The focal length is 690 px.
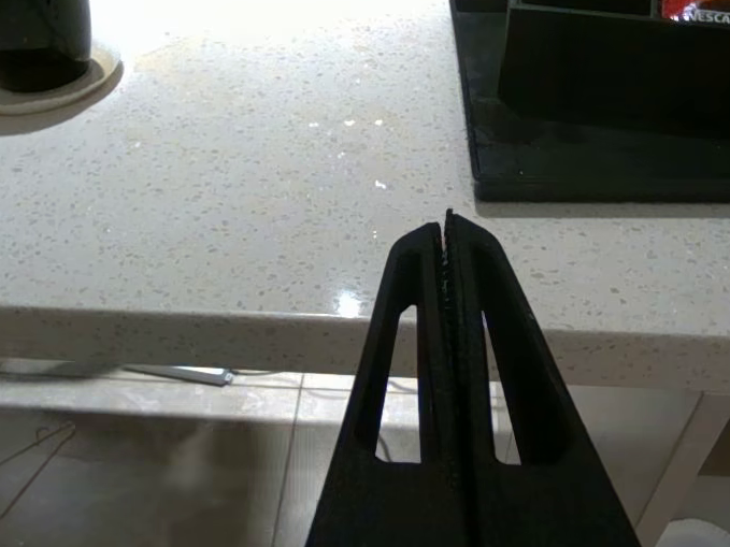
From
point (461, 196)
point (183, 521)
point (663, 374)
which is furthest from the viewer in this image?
point (183, 521)

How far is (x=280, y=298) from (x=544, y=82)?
208mm

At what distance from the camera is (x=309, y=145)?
1.247ft

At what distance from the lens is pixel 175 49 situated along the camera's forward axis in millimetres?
467

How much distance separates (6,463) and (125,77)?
1.01 metres

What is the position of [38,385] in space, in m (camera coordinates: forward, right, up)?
(1.319, -0.619, -0.211)

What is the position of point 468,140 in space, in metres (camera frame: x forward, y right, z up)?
(0.361, 0.054, 0.070)

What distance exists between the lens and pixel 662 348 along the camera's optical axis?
0.28 m

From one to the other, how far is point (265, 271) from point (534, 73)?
0.20 m

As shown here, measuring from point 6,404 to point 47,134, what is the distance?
1069 millimetres

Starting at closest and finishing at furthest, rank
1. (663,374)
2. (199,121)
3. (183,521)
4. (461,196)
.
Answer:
1. (663,374)
2. (461,196)
3. (199,121)
4. (183,521)

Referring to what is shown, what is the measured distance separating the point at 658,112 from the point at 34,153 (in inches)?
13.91

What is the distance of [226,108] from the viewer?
0.41 meters

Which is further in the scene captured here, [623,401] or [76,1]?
[76,1]

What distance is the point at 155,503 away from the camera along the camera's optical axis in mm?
1158

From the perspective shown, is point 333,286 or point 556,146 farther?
point 556,146

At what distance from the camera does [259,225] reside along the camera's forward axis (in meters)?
0.34

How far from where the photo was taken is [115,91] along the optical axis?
0.43 meters

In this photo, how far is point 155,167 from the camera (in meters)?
0.37

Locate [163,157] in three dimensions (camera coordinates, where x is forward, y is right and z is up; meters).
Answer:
(0.378, -0.110, 0.064)

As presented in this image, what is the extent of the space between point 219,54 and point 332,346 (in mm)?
251

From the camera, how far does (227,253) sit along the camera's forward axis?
324 mm

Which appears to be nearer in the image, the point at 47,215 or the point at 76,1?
the point at 47,215
